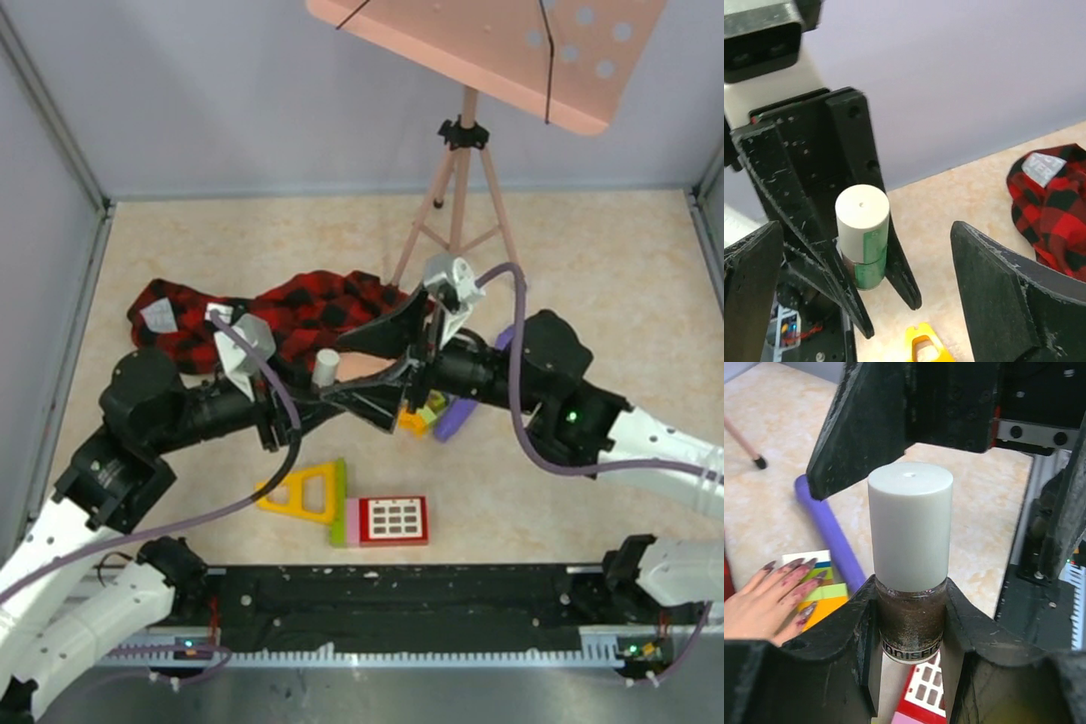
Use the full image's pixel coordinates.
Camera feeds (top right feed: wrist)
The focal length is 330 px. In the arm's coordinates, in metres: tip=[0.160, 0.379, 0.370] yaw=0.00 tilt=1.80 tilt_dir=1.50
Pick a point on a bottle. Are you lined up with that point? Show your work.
Bottle: at (862, 237)
Where the gripper would land if lowered vertically: (867, 228)
Offset right in the picture ≈ -0.001 m
Offset up in the picture ≈ -0.009 m
Picture right, in the arm's axes = (cos(yaw), sin(yaw)) = (cos(0.00), sin(0.00)) = (1.000, 0.000)
Picture up, in the arm's axes = (-sin(yaw), cos(yaw)) = (0.000, 1.000)
Move = offset right * picture right + offset up * picture up = -0.001 * (1.000, 0.000) + (-0.009) * (0.000, 1.000) = (-0.001, -0.009) m
Goal = tip + move = (0.160, 0.379) + (-0.001, -0.009) = (0.159, 0.370) m
Length of the move = sqrt((-0.001)^2 + (-0.009)^2) = 0.009 m
Lined up (within 0.02 m)? 0.009 < 0.02, so yes
